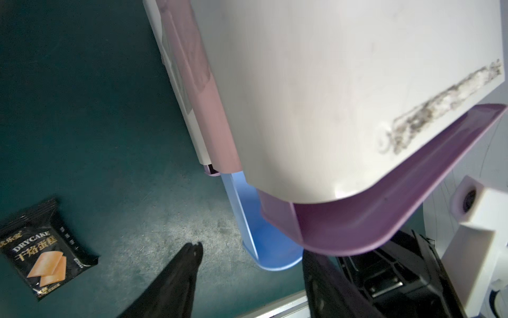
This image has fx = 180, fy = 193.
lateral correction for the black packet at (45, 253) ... Left.
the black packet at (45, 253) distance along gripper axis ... 6 cm.
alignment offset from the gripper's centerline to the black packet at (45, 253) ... Left: 21 cm, down: 7 cm.
